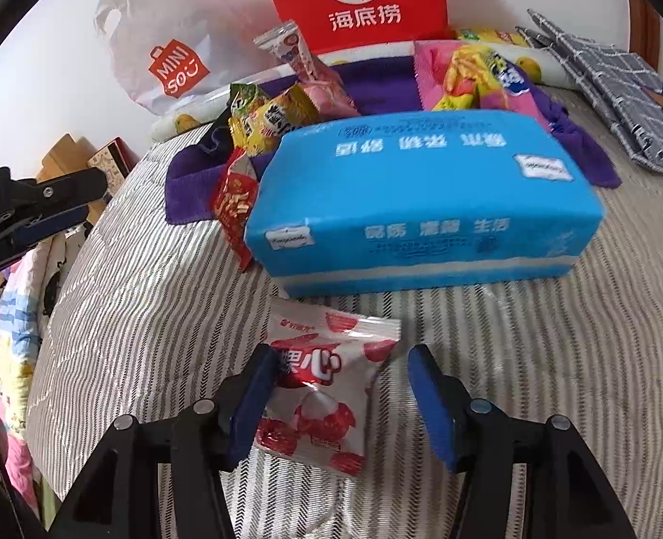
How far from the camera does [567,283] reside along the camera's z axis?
4.66 inches

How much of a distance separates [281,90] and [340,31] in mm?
126

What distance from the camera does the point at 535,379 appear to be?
0.099m

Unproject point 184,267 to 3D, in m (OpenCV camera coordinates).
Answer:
(-0.113, -0.002, 0.201)

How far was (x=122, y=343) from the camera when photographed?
0.574ft

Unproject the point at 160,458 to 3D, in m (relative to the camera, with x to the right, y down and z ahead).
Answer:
(-0.052, 0.056, 0.062)

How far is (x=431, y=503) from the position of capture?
8.4 centimetres

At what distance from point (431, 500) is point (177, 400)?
143 millimetres

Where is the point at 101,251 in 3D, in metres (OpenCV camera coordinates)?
(-0.284, -0.024, 0.271)

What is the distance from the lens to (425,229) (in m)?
0.102

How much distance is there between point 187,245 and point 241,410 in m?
0.179

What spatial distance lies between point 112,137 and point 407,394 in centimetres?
91.6

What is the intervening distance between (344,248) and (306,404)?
6.3cm

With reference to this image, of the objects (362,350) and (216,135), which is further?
(216,135)

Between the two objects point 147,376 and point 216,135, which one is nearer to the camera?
point 147,376

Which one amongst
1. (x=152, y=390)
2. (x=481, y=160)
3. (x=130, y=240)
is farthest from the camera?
(x=130, y=240)

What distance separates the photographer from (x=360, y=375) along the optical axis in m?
0.113

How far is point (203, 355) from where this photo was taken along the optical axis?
0.151 m

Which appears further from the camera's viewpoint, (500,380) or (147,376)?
(147,376)

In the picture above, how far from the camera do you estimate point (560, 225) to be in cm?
8.8

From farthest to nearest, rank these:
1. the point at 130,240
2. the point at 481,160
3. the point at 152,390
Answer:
1. the point at 130,240
2. the point at 152,390
3. the point at 481,160

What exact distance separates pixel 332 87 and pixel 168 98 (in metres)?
0.329

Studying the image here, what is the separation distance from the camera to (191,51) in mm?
291
